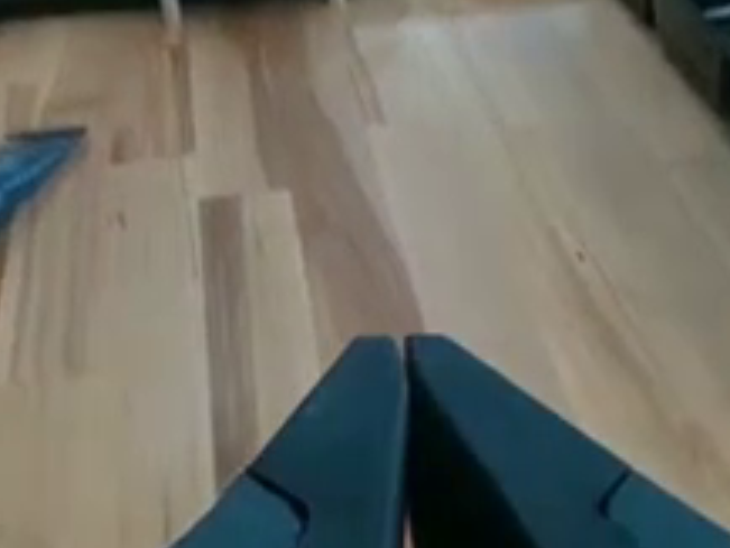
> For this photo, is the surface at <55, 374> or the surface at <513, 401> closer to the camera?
the surface at <513, 401>
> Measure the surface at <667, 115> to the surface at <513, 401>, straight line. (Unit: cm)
50.7 cm
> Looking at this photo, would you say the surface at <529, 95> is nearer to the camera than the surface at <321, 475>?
no
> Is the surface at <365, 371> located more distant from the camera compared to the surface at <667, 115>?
no
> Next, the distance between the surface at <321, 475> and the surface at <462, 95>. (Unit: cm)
52.9 cm
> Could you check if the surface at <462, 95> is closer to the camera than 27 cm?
no
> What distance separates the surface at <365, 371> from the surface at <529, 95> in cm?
50.9 cm
